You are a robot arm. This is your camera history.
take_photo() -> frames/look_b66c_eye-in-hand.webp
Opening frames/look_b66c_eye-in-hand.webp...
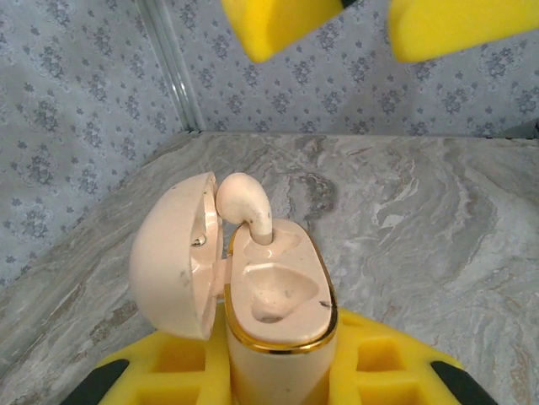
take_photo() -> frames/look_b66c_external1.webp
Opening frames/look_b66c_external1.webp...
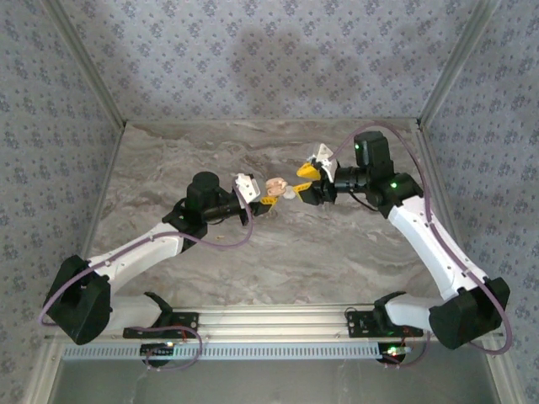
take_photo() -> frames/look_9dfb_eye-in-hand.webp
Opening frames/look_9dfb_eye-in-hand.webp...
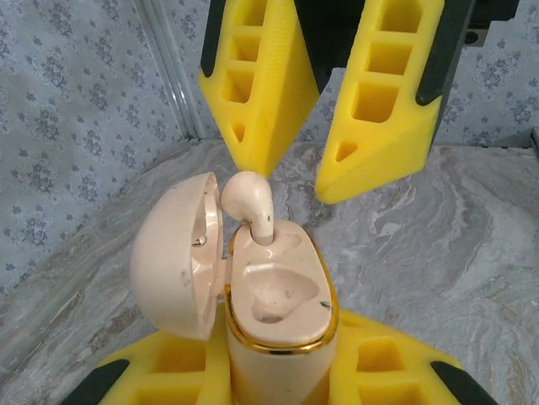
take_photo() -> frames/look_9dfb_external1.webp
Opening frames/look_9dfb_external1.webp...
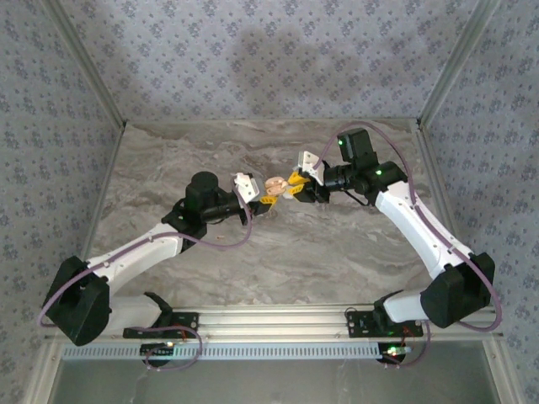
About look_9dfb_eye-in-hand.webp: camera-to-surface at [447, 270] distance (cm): 38.3
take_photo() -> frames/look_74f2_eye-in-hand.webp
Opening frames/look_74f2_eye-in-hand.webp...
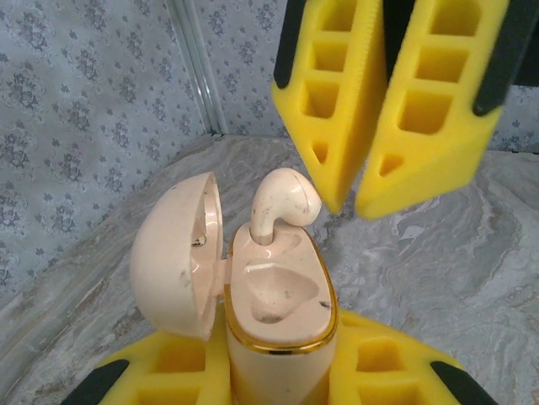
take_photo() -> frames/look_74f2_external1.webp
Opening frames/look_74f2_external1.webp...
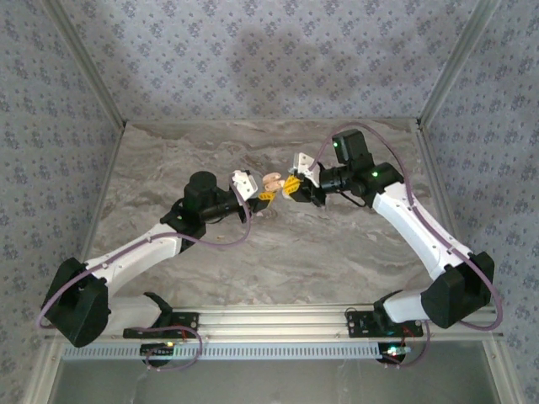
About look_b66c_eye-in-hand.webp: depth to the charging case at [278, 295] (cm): 7.4
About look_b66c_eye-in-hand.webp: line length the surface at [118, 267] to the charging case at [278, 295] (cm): 44.7
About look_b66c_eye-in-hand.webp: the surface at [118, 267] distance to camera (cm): 46.1
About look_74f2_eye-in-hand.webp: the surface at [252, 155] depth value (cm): 67.7
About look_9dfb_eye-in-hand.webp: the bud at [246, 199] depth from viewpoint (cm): 8.0
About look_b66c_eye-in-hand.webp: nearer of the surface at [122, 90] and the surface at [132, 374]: surface at [132, 374]
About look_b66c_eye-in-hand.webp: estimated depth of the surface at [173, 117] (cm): 79.1
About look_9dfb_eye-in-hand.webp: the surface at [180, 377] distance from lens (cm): 6.3
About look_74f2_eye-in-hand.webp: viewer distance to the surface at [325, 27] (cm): 8.1
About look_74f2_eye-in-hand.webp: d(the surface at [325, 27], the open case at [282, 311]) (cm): 6.7
